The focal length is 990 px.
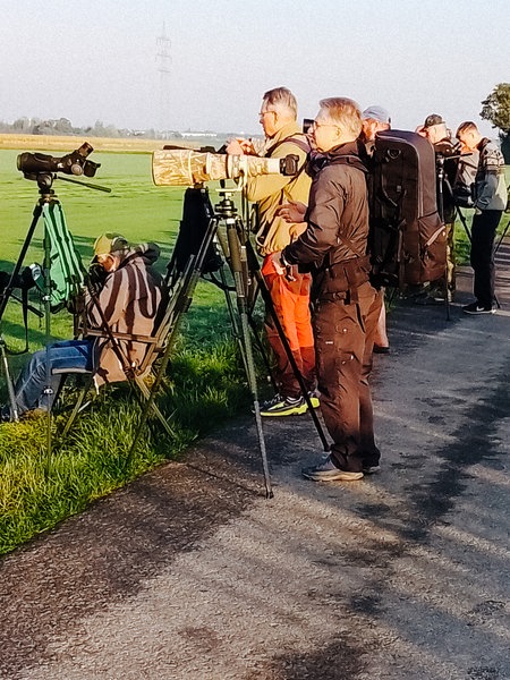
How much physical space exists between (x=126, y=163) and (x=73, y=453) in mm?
49528

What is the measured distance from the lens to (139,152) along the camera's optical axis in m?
6.61

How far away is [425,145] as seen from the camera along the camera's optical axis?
4887 millimetres

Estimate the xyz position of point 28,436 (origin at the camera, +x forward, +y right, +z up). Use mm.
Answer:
(6102, -1395, -598)

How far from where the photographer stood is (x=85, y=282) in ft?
19.7

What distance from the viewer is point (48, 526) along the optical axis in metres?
4.74

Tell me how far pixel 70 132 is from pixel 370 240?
66.1 feet

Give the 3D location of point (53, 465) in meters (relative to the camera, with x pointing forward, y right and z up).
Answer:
(5.33, -1.08, -0.68)

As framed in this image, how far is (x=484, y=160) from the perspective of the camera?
10.3 m

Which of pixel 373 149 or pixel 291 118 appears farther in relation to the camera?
pixel 291 118

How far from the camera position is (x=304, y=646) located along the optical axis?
3.62 metres

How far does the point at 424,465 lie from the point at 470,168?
215 inches

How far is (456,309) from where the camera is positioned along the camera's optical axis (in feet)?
35.4

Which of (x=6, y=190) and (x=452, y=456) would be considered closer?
(x=452, y=456)

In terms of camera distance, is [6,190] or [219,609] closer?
[219,609]

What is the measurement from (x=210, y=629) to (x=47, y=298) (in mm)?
2198

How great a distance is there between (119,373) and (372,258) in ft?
5.43

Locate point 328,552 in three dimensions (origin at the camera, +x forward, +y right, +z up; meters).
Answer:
(4.47, 0.33, -0.96)

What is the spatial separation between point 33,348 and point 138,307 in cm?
386

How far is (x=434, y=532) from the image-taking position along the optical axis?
4.72 meters

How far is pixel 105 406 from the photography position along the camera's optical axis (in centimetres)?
657

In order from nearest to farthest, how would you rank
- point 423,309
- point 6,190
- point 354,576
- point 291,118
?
point 354,576 < point 291,118 < point 423,309 < point 6,190

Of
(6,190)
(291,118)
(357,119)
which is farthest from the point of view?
(6,190)
